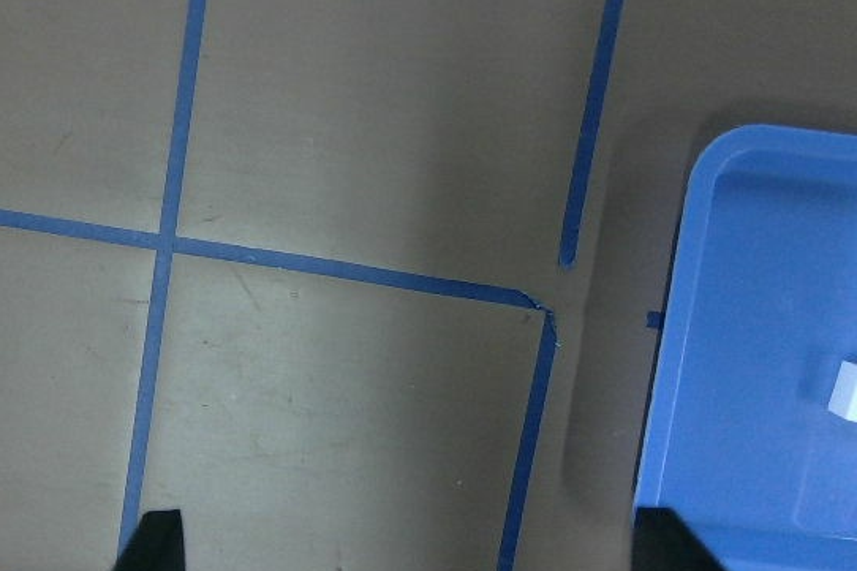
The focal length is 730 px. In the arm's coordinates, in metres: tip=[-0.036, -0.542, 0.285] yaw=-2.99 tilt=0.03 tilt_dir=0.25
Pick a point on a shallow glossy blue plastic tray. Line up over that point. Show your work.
Shallow glossy blue plastic tray: at (747, 451)
Where the gripper would land: (389, 295)
Gap right in the picture ≈ 0.220 m
Gap up in the picture ≈ -0.097 m
Picture right, in the arm's axes = (cos(yaw), sin(yaw)) = (cos(-2.99), sin(-2.99)) = (-0.989, -0.151)
Picture up, in the arm's axes = (-sin(yaw), cos(yaw)) = (0.151, -0.989)
Move = gap right × picture right + gap up × picture up = 0.220 × (-0.989, -0.151) + (-0.097) × (0.151, -0.989) = (-0.232, 0.063) m
Goal = tip + move = (-0.036, -0.542) + (-0.232, 0.063) = (-0.268, -0.479) m
Length of the move = √((-0.232)² + 0.063²) = 0.240 m
Lined up to begin with (within 0.02 m)? 0.240 ≥ 0.02, so no
